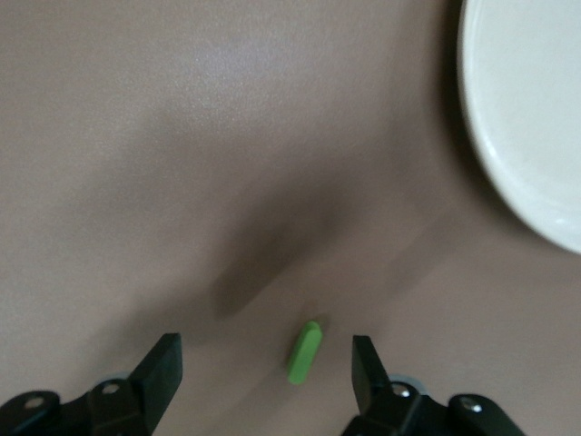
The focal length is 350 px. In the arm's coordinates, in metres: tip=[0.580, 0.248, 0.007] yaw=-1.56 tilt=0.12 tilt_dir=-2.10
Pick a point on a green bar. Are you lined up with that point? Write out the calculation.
Green bar: pixel (305, 351)
Going straight down, the gripper lands at: (268, 332)
Gap right in the picture ≈ 0.019 m
Gap up in the picture ≈ -0.009 m
Picture right, in the arm's axes = (cos(yaw), sin(yaw)) = (cos(-1.56), sin(-1.56)) = (0.011, -1.000)
Picture up, in the arm's axes = (-sin(yaw), cos(yaw)) = (1.000, 0.011)
Move = gap right × picture right + gap up × picture up = 0.019 × (0.011, -1.000) + (-0.009) × (1.000, 0.011) = (-0.009, -0.019) m
Goal = tip + move = (0.580, 0.248) + (-0.009, -0.019) = (0.571, 0.229) m
Distance to move = √((-0.009)² + (-0.019)²) = 0.021 m
Lined up (within 0.02 m)? 0.021 ≥ 0.02, so no
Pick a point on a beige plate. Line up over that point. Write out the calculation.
Beige plate: pixel (536, 136)
Going straight down, the gripper lands at: (268, 332)
Gap right in the picture ≈ 0.132 m
Gap up in the picture ≈ 0.097 m
Picture right, in the arm's axes = (cos(yaw), sin(yaw)) = (cos(-1.56), sin(-1.56)) = (0.011, -1.000)
Picture up, in the arm's axes = (-sin(yaw), cos(yaw)) = (1.000, 0.011)
Move = gap right × picture right + gap up × picture up = 0.132 × (0.011, -1.000) + 0.097 × (1.000, 0.011) = (0.098, -0.131) m
Goal = tip + move = (0.580, 0.248) + (0.098, -0.131) = (0.678, 0.117) m
Distance to move = √(0.098² + (-0.131)²) = 0.164 m
Lined up to begin with (within 0.02 m)? 0.164 ≥ 0.02, so no
